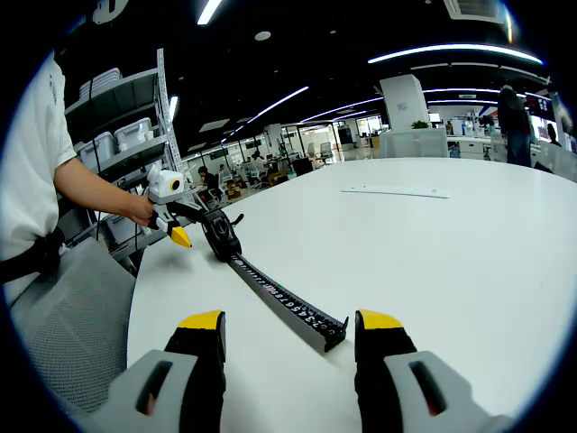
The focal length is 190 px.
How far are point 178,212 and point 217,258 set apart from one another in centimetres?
14.9

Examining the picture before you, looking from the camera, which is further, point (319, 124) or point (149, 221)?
point (319, 124)

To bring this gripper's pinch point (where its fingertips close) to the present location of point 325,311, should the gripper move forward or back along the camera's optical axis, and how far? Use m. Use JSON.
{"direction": "forward", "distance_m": 0.039}

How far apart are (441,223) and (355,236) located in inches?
5.70

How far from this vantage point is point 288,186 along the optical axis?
0.80 metres

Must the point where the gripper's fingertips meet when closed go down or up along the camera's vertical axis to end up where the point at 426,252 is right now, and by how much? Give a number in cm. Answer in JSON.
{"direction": "up", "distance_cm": 2.6}

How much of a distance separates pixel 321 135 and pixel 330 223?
5.44m

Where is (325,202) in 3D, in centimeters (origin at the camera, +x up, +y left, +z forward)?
(5.1, -8.1, 46.3)

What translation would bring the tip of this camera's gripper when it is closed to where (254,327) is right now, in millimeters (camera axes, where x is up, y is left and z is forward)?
(-40, 40, 39)

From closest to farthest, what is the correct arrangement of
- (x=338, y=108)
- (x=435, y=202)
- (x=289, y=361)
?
(x=289, y=361) < (x=435, y=202) < (x=338, y=108)

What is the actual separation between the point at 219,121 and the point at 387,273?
545.3 cm

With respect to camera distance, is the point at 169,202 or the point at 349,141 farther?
the point at 349,141

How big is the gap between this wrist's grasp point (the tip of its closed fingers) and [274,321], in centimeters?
5.8

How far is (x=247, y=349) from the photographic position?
0.14 m

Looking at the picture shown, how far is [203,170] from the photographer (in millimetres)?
4075

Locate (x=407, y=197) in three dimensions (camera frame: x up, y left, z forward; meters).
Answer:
(0.057, -0.253, 0.362)

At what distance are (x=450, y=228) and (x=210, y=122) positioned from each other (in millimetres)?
5528

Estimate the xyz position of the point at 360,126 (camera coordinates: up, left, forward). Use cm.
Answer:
(287.9, -203.6, 491.9)

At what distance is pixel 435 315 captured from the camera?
11.3cm

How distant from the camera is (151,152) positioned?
101.4 cm

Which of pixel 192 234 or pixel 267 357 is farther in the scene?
pixel 192 234

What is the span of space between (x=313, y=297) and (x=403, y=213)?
8.96 inches

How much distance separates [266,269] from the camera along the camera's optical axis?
25.9 cm

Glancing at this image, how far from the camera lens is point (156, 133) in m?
1.59

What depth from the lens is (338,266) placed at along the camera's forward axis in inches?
8.78

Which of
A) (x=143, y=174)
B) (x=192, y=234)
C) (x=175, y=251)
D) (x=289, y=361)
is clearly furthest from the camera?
(x=143, y=174)

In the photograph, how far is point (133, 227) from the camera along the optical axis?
102.6cm
